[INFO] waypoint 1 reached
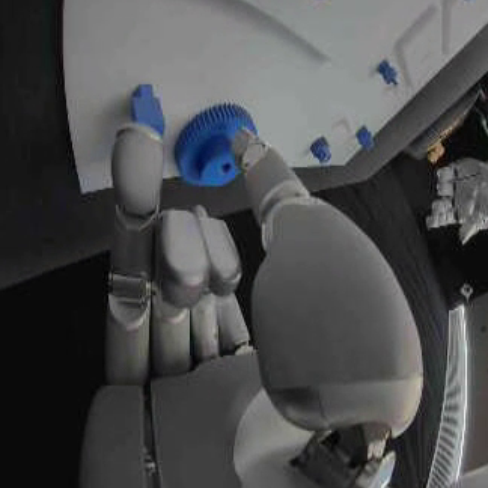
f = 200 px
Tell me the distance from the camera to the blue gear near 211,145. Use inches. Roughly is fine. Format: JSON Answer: {"value_in": 5}
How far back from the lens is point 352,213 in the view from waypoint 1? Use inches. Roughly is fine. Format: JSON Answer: {"value_in": 43}
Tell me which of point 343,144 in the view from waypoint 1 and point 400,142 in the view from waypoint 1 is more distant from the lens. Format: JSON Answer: {"value": "point 400,142 in the view from waypoint 1"}
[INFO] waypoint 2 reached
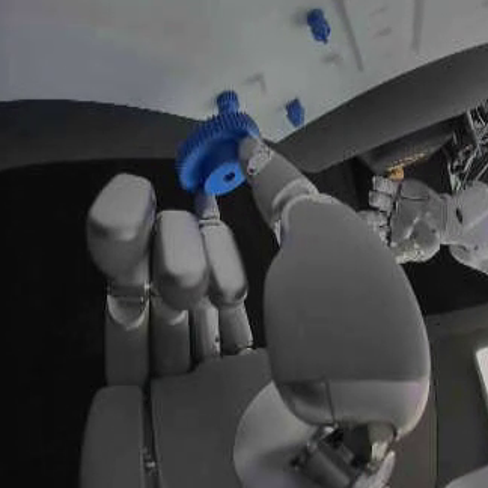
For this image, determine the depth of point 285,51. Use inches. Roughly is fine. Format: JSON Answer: {"value_in": 5}
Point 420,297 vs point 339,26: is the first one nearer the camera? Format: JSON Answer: {"value": false}
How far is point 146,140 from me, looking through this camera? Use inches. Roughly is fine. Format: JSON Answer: {"value_in": 8}
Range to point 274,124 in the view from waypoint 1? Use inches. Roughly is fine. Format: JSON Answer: {"value_in": 6}
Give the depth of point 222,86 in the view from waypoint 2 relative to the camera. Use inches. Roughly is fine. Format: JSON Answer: {"value_in": 6}
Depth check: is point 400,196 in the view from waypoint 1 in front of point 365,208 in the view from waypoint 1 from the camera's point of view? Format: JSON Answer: {"value": false}
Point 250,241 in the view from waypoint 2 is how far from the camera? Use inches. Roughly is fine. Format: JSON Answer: {"value_in": 32}
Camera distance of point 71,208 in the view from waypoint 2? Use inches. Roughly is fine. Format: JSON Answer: {"value_in": 15}
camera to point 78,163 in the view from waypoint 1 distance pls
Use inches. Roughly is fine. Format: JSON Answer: {"value_in": 4}
